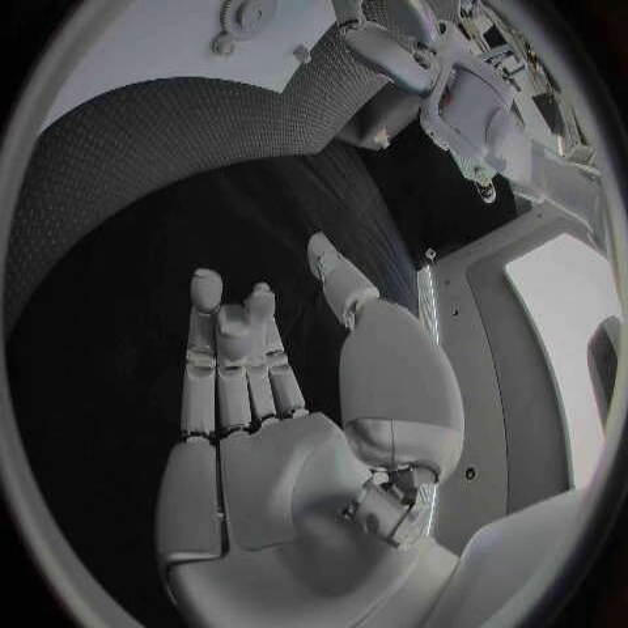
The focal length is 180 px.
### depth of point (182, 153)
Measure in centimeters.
I'd say 18.7 cm.

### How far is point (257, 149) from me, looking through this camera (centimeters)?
Estimated at 34.4 cm.

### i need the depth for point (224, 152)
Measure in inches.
Around 10.5 in.

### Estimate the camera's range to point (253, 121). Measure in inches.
Somewhere near 9.8 in.

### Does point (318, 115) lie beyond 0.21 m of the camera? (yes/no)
yes

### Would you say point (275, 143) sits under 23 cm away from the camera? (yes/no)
no

